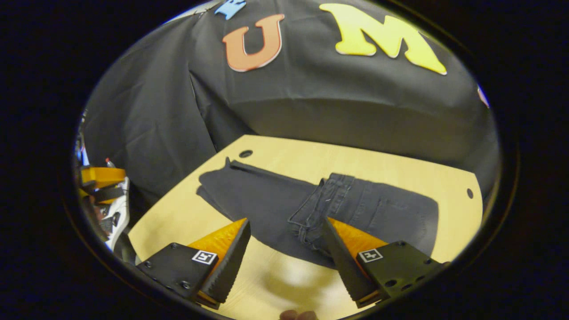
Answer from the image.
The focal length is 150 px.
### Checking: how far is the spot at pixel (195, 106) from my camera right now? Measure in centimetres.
Around 60.9 cm

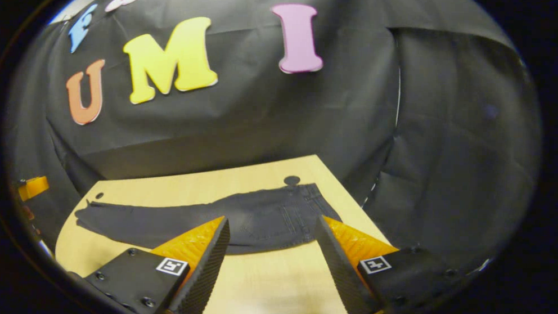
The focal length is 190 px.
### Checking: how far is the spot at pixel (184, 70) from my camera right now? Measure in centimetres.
Around 45.8 cm

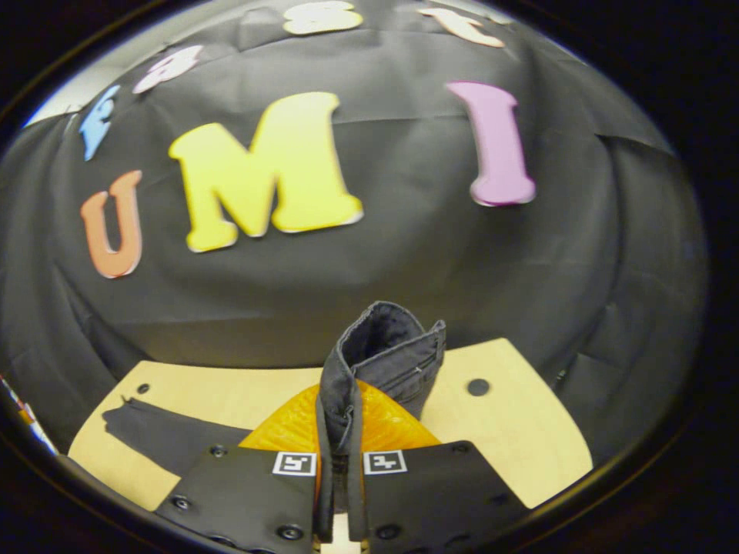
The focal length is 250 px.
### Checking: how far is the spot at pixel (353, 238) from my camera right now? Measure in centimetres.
Around 41.0 cm

